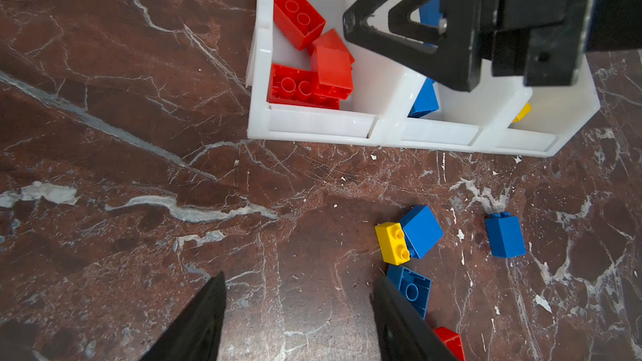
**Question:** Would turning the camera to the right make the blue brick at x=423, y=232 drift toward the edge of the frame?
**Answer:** No.

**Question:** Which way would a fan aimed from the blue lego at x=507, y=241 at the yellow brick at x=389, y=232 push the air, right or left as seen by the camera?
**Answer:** Left.

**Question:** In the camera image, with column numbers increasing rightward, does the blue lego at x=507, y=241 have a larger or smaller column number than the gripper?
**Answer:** Larger.

